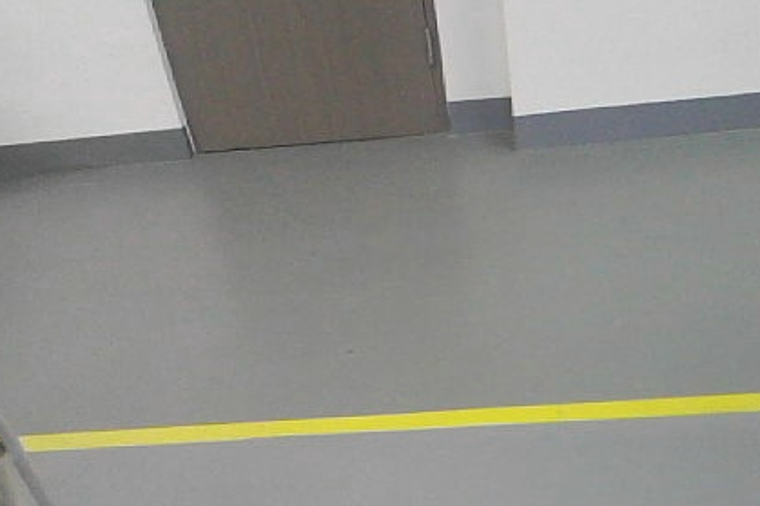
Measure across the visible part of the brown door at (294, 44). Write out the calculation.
True size ≈ 91.3 cm
Opposite edges: (168, 54), (435, 33)
Apparent size = √((435 - 168)² + (54 - 33)²) = 268 px
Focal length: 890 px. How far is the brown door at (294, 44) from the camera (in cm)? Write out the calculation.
Depth = focal length × true size / apparent size = 890 × 91.3 / 268 = 303.2 cm
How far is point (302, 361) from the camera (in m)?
1.916
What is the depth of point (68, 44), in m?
3.055
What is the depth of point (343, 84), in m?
3.085
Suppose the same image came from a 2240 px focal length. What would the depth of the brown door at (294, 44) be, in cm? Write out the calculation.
Depth = focal length × true size / apparent size = 2240 × 91.3 / 268 = 763.1 cm
